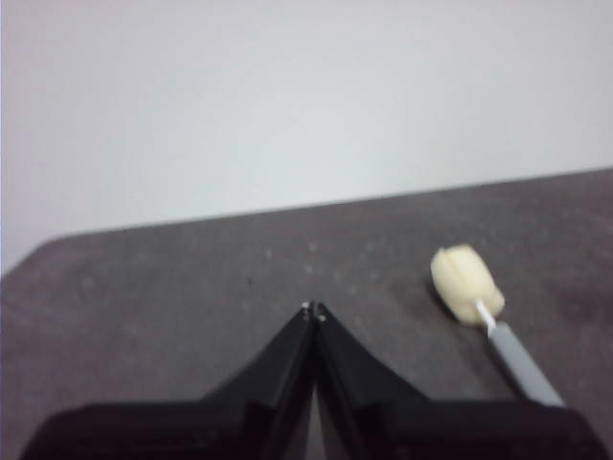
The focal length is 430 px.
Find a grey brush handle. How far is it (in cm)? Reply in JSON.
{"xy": [527, 374], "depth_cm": 32.5}
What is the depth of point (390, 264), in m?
0.561
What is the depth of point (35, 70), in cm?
65.3
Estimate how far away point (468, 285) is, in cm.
42.0
